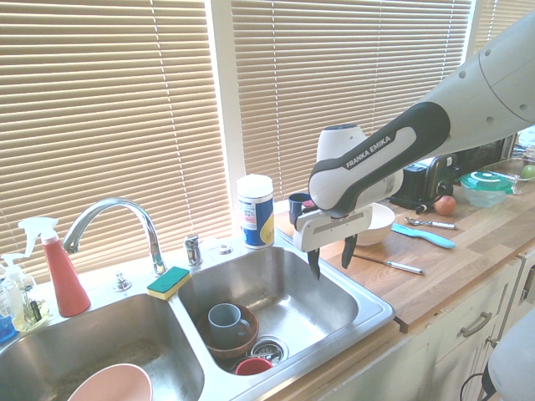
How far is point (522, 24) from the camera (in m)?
0.345
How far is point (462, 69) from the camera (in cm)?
39.8
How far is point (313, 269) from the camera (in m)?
0.751
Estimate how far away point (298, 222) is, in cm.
67.4
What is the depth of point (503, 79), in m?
0.356
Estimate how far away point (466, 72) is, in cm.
39.0
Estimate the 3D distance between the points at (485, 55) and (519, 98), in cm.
6.3
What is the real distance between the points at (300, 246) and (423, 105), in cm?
36.9
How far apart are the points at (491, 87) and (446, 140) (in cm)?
7.1
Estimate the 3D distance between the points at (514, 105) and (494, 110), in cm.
1.9
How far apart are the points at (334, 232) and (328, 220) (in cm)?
3.8
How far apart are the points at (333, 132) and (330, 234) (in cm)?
22.3
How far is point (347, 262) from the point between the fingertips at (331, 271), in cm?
4.4
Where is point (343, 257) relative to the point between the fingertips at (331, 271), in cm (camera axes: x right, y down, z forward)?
3.1, -3.2, 1.3
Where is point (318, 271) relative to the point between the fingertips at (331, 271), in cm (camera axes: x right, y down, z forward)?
-3.8, -0.9, -3.9
